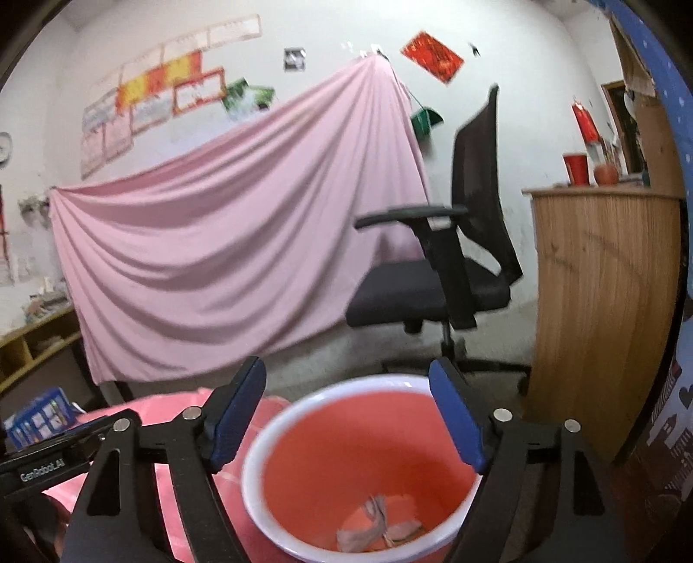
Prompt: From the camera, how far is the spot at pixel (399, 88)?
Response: 96.3 cm

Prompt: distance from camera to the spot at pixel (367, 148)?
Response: 101.4 cm

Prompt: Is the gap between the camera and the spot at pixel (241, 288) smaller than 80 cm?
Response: No

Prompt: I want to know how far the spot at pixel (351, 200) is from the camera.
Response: 104.0 cm

